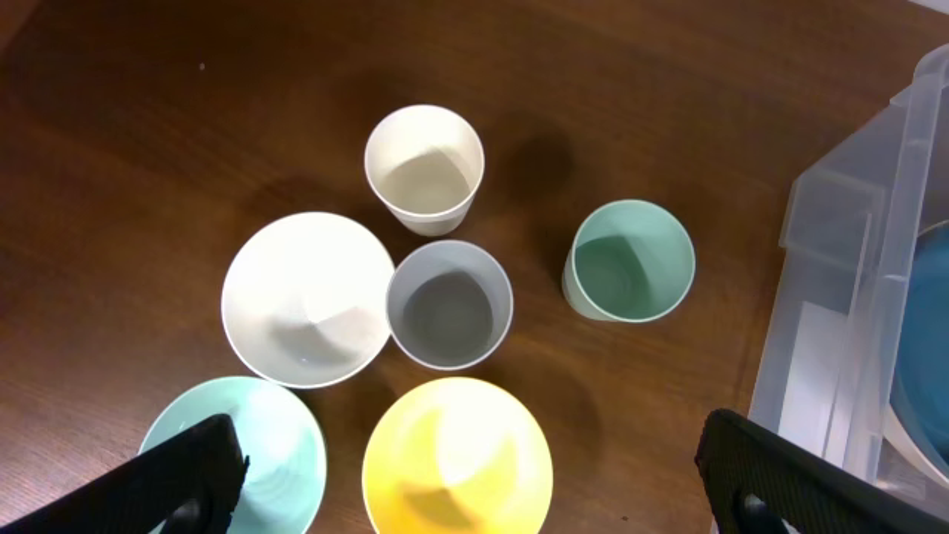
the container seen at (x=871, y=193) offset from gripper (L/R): 9 inches to the right.
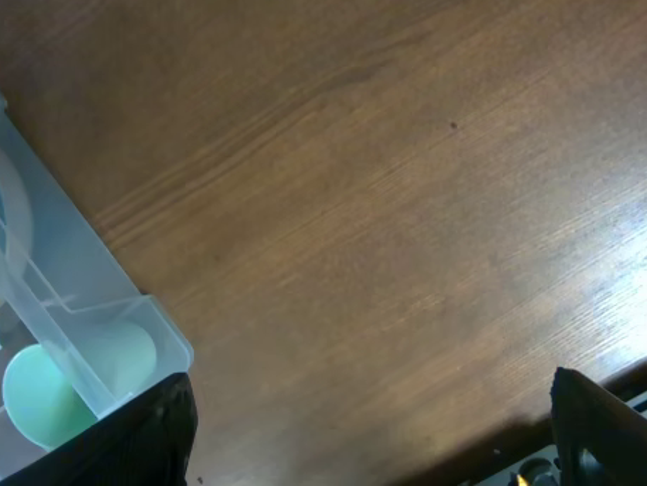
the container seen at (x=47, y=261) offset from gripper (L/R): 11 inches to the left.
